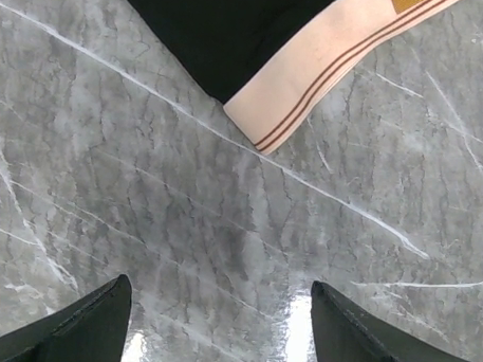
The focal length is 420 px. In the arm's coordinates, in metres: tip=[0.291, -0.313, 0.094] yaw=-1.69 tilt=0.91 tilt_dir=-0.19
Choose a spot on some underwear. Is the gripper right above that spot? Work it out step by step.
Underwear: pixel (266, 48)
Spot straight below the gripper: (214, 275)
Gap right in the image ≈ 0.027 m
Gap up in the image ≈ 0.124 m
Image right, in the arm's axes = (cos(yaw), sin(yaw)) = (cos(-1.69), sin(-1.69)) = (-0.119, -0.993)
Image up, in the arm's axes = (-sin(yaw), cos(yaw)) = (0.993, -0.119)
Move = gap right * image right + gap up * image up = 0.027 * (-0.119, -0.993) + 0.124 * (0.993, -0.119) = (0.120, -0.042) m
Target = tip + move = (0.291, -0.313) + (0.120, -0.042) = (0.411, -0.355) m
Distance to move = sqrt(0.120^2 + (-0.042)^2) = 0.127 m
Lined up (within 0.02 m)? 0.127 >= 0.02, so no
